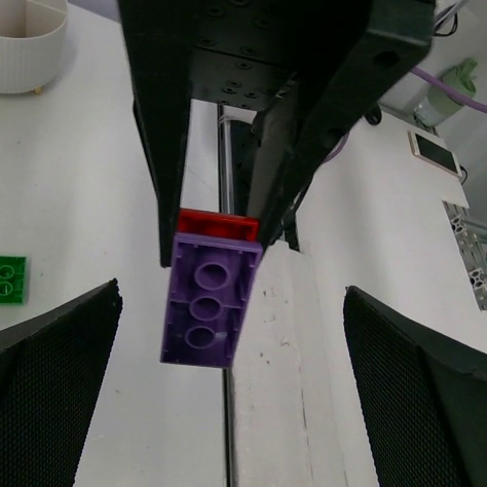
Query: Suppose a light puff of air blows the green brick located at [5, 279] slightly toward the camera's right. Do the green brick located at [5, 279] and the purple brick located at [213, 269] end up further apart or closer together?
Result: closer together
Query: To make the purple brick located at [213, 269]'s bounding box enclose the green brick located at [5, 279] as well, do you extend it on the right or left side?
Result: left
